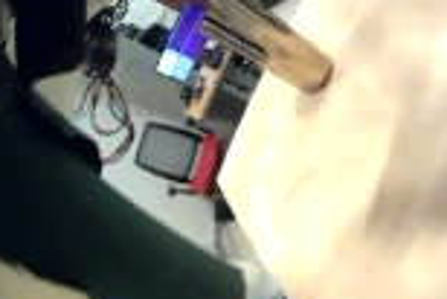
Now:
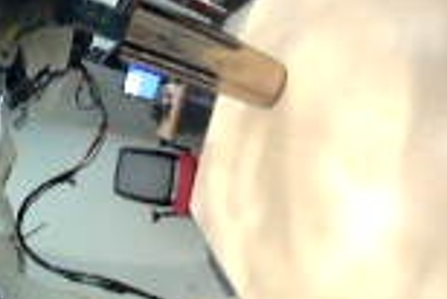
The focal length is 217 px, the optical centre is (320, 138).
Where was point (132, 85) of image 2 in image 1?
[165, 65]
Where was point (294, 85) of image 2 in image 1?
[339, 77]
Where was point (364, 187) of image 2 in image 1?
[400, 159]
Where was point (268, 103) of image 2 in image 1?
[312, 90]
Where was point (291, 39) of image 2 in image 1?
[341, 37]
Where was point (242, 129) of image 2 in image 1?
[287, 111]
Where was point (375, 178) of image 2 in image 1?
[410, 152]
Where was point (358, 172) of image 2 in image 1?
[396, 147]
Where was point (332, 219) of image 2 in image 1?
[369, 184]
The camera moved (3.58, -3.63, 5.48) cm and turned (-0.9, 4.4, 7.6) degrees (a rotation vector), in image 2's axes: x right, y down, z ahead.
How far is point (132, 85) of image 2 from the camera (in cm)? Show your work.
In image 1: (165, 65)
Lens distortion: too large to triangulate
Estimated depth ≈ 151.0 cm
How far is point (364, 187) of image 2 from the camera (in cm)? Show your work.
In image 1: (400, 159)
Lens distortion: small
With the camera's turn undone = (400, 159) rotated by (0.9, -4.4, -7.6) degrees = (383, 146)
Disparity in y = 146 - 187 = -41 px
Pixels from centre = 146 - 138 = 8 px
Depth = (focal length * move down - pixels from centre * move ahead) / disparity = (217 * (-3.63) - 8 * 5.48) / (-41) = (-787.71 - 43.84) / (-41) = -831.55 / (-41) = 20.3 cm
